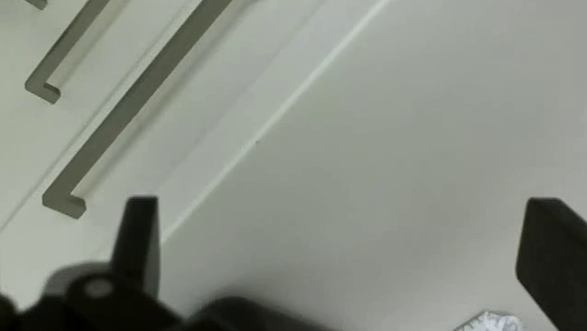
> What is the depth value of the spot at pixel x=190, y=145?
0.449 metres.
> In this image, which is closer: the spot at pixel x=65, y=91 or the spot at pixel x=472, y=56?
The spot at pixel x=472, y=56.
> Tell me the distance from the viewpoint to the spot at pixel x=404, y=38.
0.379 metres.
